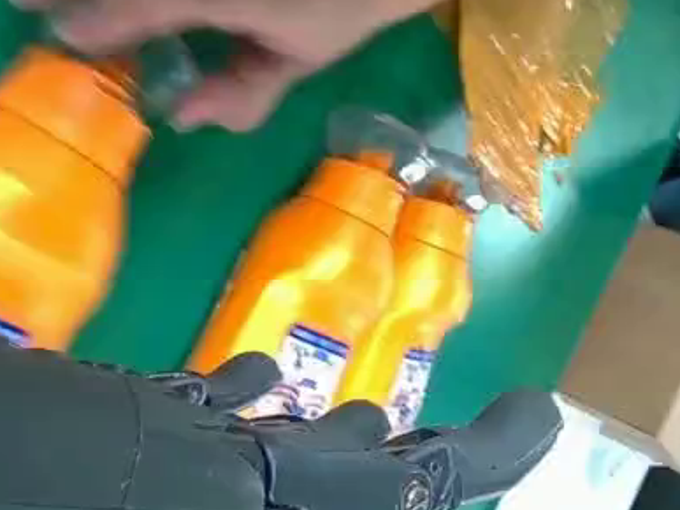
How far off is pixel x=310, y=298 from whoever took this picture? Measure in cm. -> 37.8
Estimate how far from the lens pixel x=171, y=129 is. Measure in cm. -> 34.5
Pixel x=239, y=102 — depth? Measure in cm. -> 31.7
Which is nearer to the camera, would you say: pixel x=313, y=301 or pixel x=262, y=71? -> pixel x=262, y=71
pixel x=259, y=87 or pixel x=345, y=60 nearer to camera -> pixel x=259, y=87
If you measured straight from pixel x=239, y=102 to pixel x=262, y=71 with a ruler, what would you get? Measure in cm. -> 1.6
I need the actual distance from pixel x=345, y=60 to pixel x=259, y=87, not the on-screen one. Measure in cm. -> 10.8
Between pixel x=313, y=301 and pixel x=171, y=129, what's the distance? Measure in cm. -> 10.7
